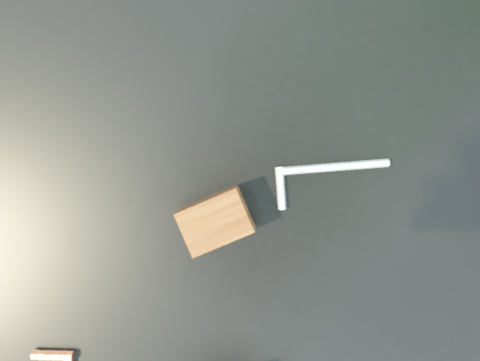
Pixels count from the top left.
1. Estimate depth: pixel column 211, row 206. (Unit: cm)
Roughly 22.9 cm.
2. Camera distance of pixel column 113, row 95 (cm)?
Somewhere near 24.5 cm.
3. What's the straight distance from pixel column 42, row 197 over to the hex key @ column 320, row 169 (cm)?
Around 13.7 cm.
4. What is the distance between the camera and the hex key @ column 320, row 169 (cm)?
It's about 24.1 cm away.
